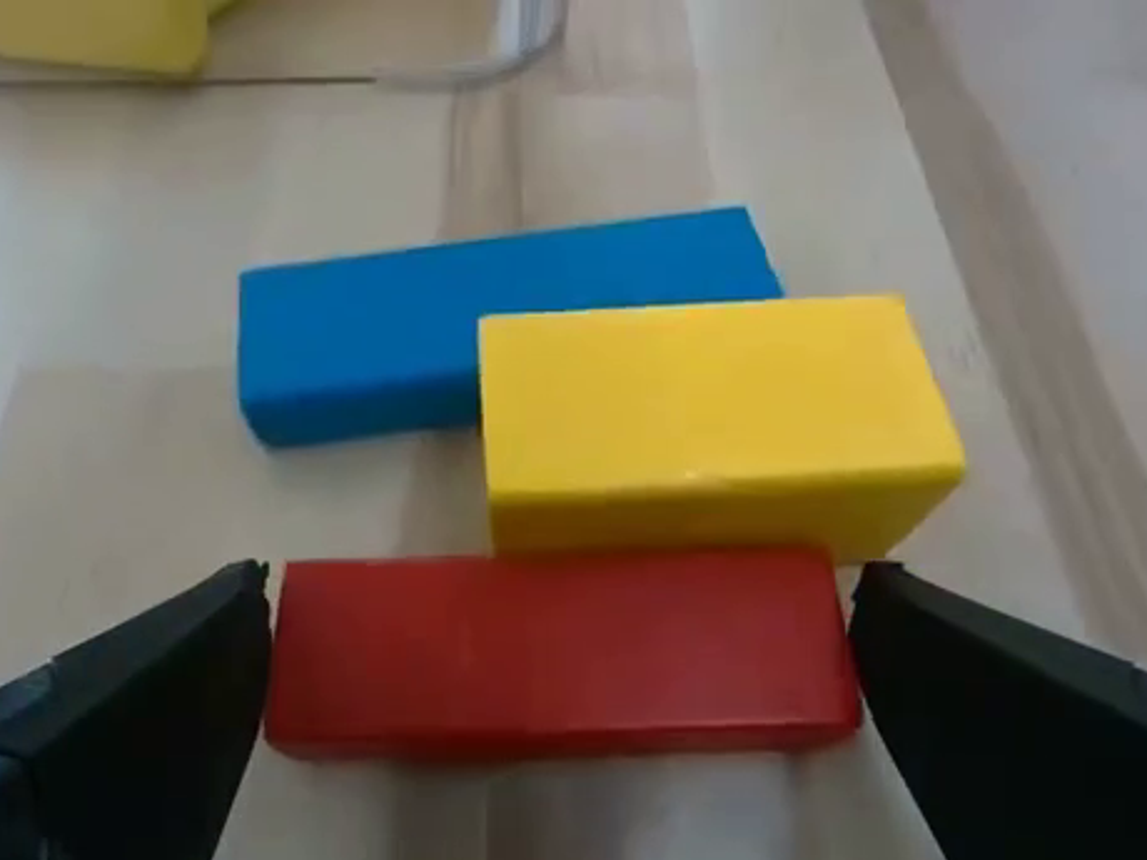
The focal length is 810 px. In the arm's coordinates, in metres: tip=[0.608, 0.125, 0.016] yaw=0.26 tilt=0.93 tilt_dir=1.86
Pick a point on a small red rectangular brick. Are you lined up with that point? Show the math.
Small red rectangular brick: pixel (559, 654)
Where the gripper would land if it went straight down: (567, 597)
Offset right in the picture ≈ -0.001 m
Offset up in the picture ≈ -0.008 m
Picture right, in the arm's axes = (cos(yaw), sin(yaw)) = (cos(0.26), sin(0.26)) = (0.966, 0.257)
Picture up, in the arm's axes = (-sin(yaw), cos(yaw)) = (-0.257, 0.966)
Move = offset right × picture right + offset up × picture up = -0.001 × (0.966, 0.257) + (-0.008) × (-0.257, 0.966) = (0.001, -0.008) m
Target = tip + move = (0.608, 0.125) + (0.001, -0.008) = (0.609, 0.117) m
Length of the move = √(0.001² + (-0.008)²) = 0.008 m
Lined up (within 0.02 m)? 0.008 < 0.02, so yes
